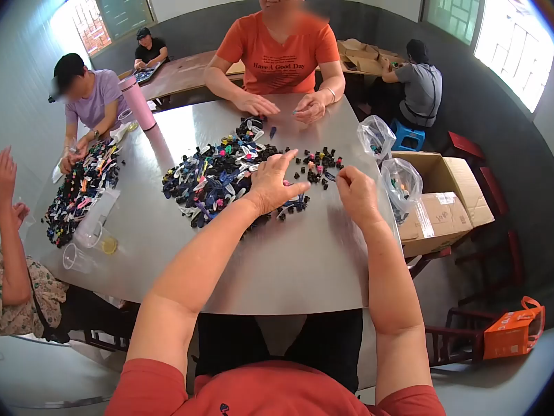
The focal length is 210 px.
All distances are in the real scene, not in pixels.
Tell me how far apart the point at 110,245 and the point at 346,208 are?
1.828 ft

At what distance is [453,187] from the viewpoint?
21.80 inches

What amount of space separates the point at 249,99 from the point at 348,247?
19.73 inches

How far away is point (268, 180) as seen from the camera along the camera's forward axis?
1.243ft

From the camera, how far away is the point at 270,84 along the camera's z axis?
749mm

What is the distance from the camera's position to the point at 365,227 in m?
0.338

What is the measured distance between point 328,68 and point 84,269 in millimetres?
1064

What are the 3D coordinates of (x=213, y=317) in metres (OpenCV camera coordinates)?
(-0.168, 0.294, 0.501)

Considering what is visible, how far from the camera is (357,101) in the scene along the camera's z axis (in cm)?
189.7

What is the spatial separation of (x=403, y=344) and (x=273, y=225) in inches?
13.51

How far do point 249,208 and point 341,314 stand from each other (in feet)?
1.247

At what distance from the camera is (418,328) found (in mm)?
259

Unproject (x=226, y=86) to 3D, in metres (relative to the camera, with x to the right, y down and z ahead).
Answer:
(-0.167, -0.410, 0.618)

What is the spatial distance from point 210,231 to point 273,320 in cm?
37.0

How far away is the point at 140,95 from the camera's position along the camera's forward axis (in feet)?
1.782

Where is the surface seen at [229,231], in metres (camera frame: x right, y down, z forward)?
(-0.075, 0.037, 0.331)

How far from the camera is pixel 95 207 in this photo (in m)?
0.478

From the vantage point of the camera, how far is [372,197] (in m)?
0.352
